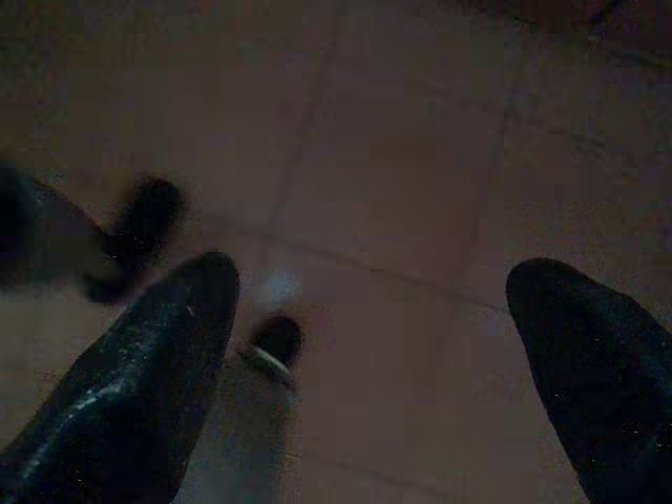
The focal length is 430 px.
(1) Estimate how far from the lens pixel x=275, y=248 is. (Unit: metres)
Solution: I'd estimate 0.651 m.
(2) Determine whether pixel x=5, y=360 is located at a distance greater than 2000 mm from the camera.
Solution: No
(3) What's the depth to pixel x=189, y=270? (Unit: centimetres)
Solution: The camera is 8.2 cm from pixel x=189, y=270.
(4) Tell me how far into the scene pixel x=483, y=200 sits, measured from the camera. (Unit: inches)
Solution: About 26.7 in.
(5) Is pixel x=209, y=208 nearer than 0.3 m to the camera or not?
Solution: No
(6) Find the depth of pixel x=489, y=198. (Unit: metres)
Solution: 0.678 m or so.
